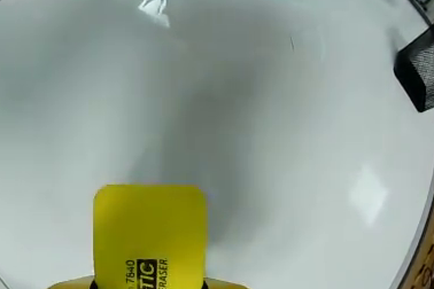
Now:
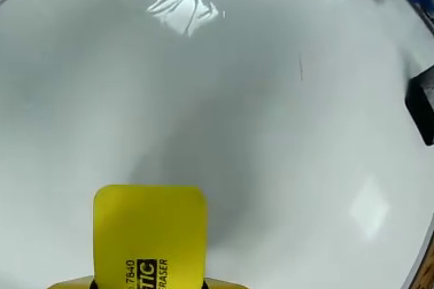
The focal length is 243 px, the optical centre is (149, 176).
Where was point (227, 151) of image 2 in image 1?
[225, 134]
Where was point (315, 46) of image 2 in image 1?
[303, 33]
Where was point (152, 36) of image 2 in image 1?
[145, 29]
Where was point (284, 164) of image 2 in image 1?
[280, 144]
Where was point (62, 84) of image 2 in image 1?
[60, 78]
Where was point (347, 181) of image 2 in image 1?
[343, 159]
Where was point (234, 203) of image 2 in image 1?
[235, 184]
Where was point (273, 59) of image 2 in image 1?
[263, 46]
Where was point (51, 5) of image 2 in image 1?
[44, 4]
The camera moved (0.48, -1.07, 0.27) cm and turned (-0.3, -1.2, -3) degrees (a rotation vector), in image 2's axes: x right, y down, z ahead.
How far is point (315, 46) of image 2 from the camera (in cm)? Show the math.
Match in image 1: (303, 33)
Lens distortion: too large to triangulate
Estimated depth ~ 16.7 cm
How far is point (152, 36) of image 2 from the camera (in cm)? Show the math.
Match in image 1: (145, 29)
Lens distortion: too large to triangulate
Estimated depth ~ 17.5 cm
